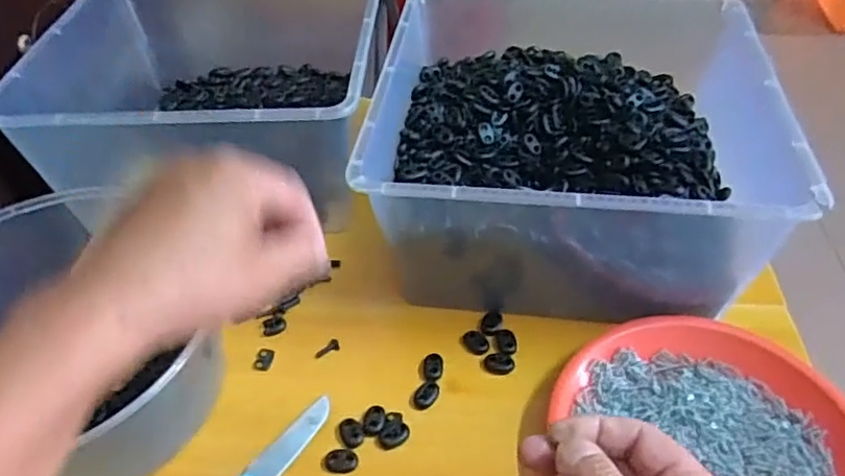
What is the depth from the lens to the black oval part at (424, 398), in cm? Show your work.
Edges: (426, 382), (426, 409)
Real size across the line of sight ≈ 2.0 cm
Size in pixels = 409 − 382 = 27 px
Focal length ≈ 650 px
Depth = focal length × real size ÷ size in pixels = 650 × 2.0 ÷ 27 = 48.1 cm
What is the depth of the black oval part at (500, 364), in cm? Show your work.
Edges: (482, 361), (515, 367)
Real size across the line of sight ≈ 2.5 cm
Size in pixels = √((515 − 482)² + (367 − 361)²) = 34 px
Depth = focal length × real size ÷ size in pixels = 650 × 2.5 ÷ 34 = 47.8 cm
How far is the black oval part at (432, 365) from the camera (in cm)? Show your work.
Edges: (433, 353), (433, 381)
Real size across the line of sight ≈ 2.1 cm
Size in pixels = 381 − 353 = 28 px
Depth = focal length × real size ÷ size in pixels = 650 × 2.1 ÷ 28 = 48.8 cm
